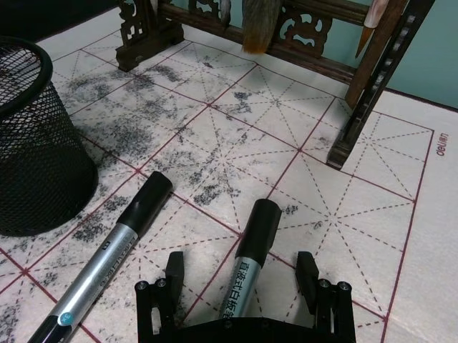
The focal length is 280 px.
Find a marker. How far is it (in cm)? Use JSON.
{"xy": [136, 219], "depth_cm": 18.6}
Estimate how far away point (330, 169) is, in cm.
23.9
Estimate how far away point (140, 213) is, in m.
0.188
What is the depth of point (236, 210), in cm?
21.0
